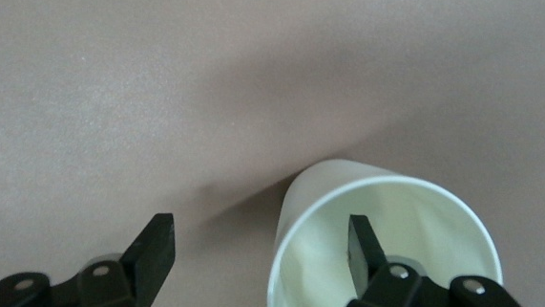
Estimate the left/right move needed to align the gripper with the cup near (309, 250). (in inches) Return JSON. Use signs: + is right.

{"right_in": 1.0}

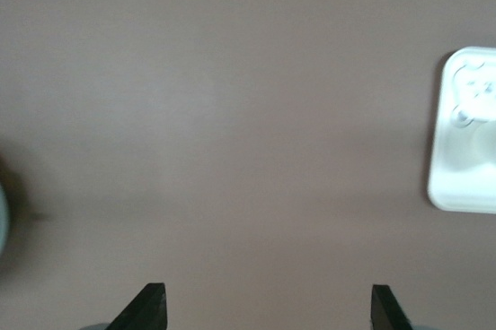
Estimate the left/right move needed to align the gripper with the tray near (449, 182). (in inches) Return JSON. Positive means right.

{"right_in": 9.3}

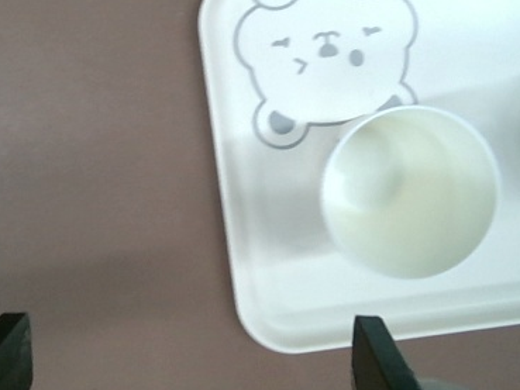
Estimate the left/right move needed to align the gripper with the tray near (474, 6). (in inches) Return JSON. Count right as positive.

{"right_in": 5.9}

